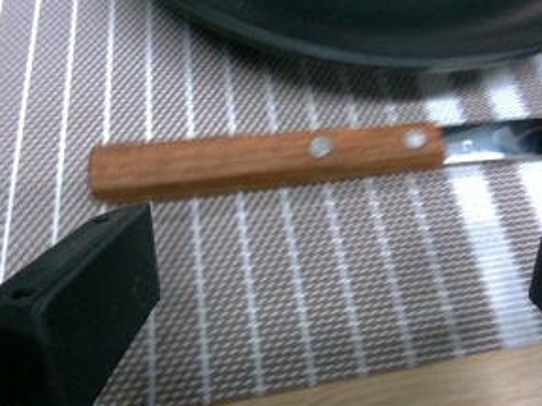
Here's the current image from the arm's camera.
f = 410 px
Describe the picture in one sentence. A utensil with a riveted wooden handle and a shiny metal end lies on a striped grey-brown woven mat below a dark, round-edged dish or pan, with black gripper fingers at the left and right edges.
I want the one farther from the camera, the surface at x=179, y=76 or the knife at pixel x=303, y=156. The surface at x=179, y=76 is deeper.
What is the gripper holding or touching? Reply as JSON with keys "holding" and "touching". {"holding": null, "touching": null}
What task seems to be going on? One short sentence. The open gripper seems to be approaching a wooden-handled utensil, perhaps to pick it up.
